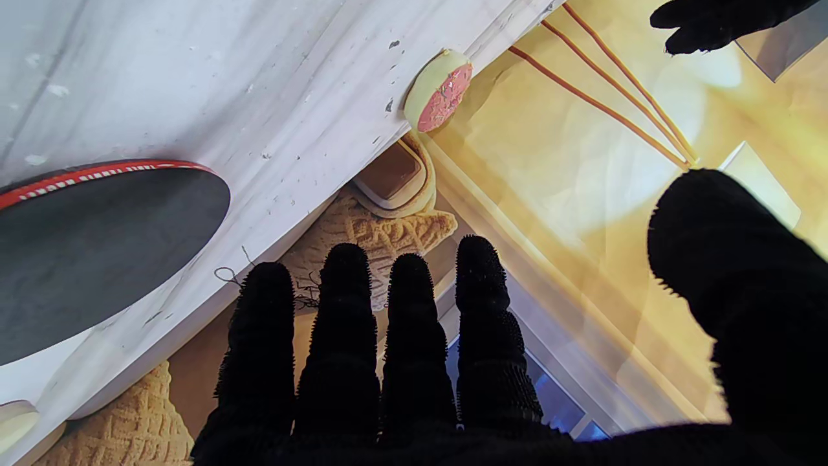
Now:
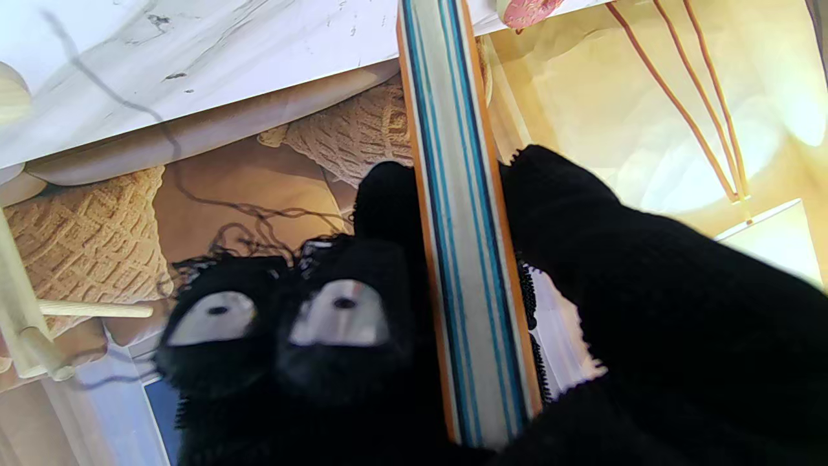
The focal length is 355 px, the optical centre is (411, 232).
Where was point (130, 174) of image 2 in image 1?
[140, 381]
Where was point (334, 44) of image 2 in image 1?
[279, 219]
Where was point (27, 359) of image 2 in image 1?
out of view
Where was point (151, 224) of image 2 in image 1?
[176, 420]
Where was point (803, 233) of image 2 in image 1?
[761, 170]
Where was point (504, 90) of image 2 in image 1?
[444, 161]
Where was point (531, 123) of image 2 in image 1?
[480, 180]
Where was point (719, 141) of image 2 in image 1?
[651, 122]
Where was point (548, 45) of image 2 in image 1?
[466, 102]
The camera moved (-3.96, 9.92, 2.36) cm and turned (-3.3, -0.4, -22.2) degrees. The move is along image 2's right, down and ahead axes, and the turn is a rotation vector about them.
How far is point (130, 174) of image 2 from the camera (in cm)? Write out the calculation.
Match in image 1: (140, 381)
Lens distortion: small
Corrected for the turn = (140, 381) rotated by (3.3, 0.4, 22.2) degrees = (116, 248)
Disparity in y = 248 - 174 = 74 px
Pixels from centre = 248 - 232 = 16 px
Depth = (focal length * move down - pixels from centre * move ahead) / disparity = (355 * 9.92 - 16 * 2.36) / 74 = (3521.6 - 37.76) / 74 = 3483.84 / 74 = 47.1 cm
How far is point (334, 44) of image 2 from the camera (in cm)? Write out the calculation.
Match in image 1: (279, 219)
Lens distortion: small
Corrected for the turn = (279, 219) rotated by (3.3, 0.4, 22.2) degrees = (299, 150)
Disparity in y = 150 - 44 = 106 px
Pixels from centre = 150 - 232 = -82 px
Depth = (focal length * move down - pixels from centre * move ahead) / disparity = (355 * 9.92 - (-82) * 2.36) / 106 = (3521.6 - (-193.52)) / 106 = 3715.12 / 106 = 35.0 cm
